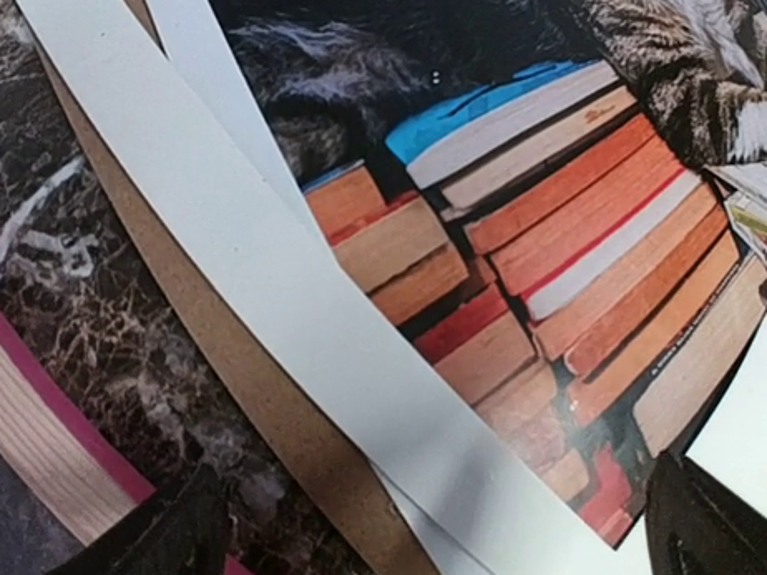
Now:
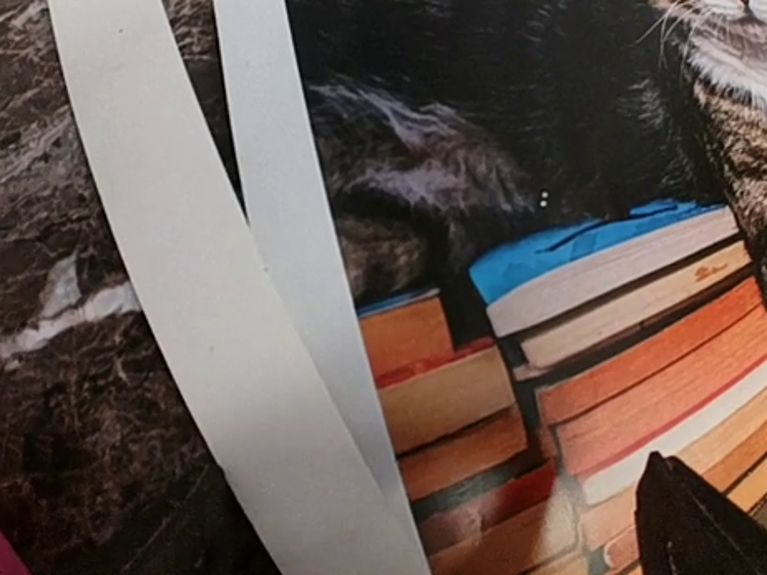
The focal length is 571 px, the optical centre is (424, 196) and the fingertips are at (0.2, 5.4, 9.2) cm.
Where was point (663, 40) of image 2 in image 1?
out of view
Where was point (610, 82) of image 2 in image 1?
out of view
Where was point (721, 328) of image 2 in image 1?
[621, 157]
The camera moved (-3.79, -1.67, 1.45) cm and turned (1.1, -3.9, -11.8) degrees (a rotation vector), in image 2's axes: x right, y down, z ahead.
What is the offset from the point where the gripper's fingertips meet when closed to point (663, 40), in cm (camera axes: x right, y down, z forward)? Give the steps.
Same point in image 1: out of view, so can't triangulate
Depth ≈ 15.6 cm
Right of the camera ≈ 7.1 cm
Down from the camera ≈ -4.7 cm
From the fingertips = (right, down, depth) − fingertips = (7.1, -4.7, 15.6) − (0.2, 5.4, 9.2) = (6.9, -10.1, 6.4) cm
Is that point where the fingertips would close? no
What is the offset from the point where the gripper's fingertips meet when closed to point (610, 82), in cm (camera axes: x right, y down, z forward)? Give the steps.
Same point in image 1: out of view, so can't triangulate
Depth ≈ 14.5 cm
Right of the camera ≈ 5.0 cm
Down from the camera ≈ -3.1 cm
From the fingertips = (right, down, depth) − fingertips = (5.0, -3.1, 14.5) − (0.2, 5.4, 9.2) = (4.8, -8.5, 5.3) cm
Is that point where the fingertips would close? no
